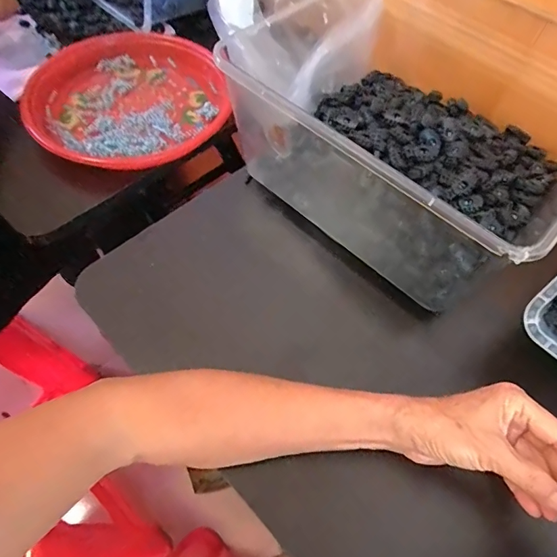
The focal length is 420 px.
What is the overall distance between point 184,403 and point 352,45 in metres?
0.443

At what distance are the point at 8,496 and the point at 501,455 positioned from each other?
29.5 cm

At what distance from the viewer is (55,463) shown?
9.59 inches

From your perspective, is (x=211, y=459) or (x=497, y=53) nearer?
(x=211, y=459)

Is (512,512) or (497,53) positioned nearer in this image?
(512,512)

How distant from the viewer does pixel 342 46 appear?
19.10 inches

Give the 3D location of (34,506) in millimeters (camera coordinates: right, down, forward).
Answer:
(-133, 124, 229)

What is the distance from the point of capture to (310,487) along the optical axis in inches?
13.73

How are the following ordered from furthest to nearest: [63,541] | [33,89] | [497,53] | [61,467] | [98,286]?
[63,541] > [33,89] > [497,53] > [98,286] > [61,467]

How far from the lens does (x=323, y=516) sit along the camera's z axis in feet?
1.147

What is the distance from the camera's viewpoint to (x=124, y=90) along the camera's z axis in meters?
0.547

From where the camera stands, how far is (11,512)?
22.0cm

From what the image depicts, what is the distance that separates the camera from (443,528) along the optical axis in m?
0.343

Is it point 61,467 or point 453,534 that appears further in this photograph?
point 453,534

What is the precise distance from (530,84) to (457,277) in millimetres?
274

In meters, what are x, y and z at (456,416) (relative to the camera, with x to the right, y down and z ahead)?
(0.123, 0.096, 0.292)

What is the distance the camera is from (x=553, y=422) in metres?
0.289

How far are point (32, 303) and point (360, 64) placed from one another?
3.199 ft

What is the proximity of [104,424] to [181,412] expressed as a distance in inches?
1.90

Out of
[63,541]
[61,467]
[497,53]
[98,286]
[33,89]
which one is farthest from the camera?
[63,541]

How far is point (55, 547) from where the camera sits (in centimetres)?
58.5

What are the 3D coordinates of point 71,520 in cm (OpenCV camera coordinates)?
(-31.7, 37.1, 64.6)

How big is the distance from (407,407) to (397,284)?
0.432ft
